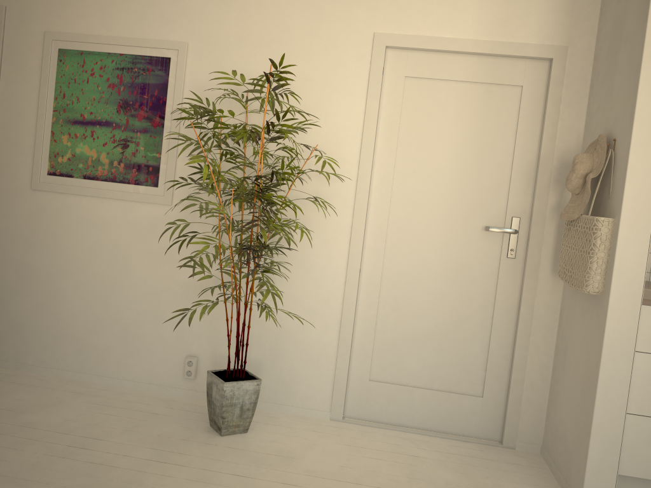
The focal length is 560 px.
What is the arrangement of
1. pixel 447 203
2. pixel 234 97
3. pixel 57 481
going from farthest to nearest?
1. pixel 447 203
2. pixel 234 97
3. pixel 57 481

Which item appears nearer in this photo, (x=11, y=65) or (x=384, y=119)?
(x=384, y=119)

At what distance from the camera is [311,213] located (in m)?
2.96

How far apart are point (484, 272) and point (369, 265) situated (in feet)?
1.95

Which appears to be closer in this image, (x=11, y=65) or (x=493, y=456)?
(x=493, y=456)

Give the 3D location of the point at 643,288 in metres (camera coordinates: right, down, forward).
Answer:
(1.23, 0.19, 2.19)

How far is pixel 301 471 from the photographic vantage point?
2.36m

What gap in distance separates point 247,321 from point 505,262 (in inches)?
54.5

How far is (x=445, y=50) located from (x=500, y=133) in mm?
503

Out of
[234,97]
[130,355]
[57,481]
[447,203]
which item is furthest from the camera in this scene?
[130,355]

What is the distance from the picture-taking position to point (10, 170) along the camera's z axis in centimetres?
318

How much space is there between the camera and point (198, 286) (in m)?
3.06

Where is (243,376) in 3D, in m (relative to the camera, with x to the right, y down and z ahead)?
(-0.39, 0.65, 2.68)

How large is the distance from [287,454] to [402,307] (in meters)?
0.94

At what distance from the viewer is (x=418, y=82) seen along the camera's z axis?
2.91 metres

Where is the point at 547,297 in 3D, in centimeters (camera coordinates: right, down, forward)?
(111, 29, 283)

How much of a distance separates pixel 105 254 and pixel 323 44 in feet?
5.38

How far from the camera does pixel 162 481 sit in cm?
215

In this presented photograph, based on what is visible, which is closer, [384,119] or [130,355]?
[384,119]

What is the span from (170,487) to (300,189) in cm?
154

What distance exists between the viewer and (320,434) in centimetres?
278

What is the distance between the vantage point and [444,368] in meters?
2.94

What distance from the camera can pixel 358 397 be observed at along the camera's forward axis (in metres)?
2.99
